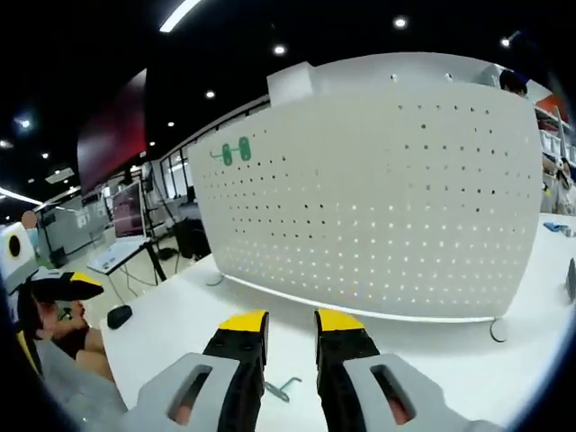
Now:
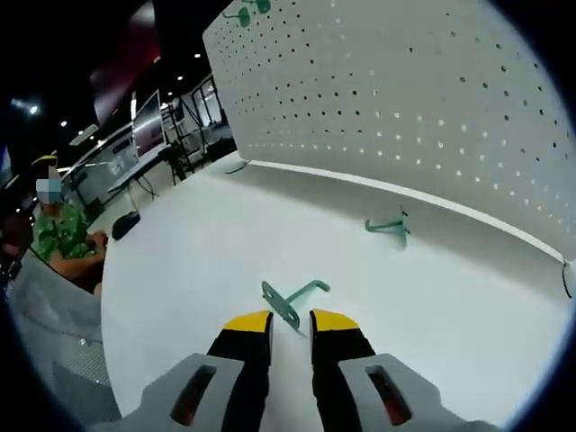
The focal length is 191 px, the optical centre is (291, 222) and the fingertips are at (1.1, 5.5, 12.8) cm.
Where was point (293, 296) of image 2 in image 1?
[282, 387]
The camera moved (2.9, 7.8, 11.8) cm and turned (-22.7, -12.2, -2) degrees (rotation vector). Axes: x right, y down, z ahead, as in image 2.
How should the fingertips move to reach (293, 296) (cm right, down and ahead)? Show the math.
Same point in image 1: (282, 387)
Lens distortion: too large to triangulate
Depth ~ 14.3 cm
Right of the camera ~ 0.2 cm
Down from the camera ~ 5.8 cm
From the fingertips = (right, down, depth) - fingertips = (0.2, 5.8, 14.3) - (1.1, 5.5, 12.8) = (-0.9, 0.3, 1.5) cm
Between the fingers? no
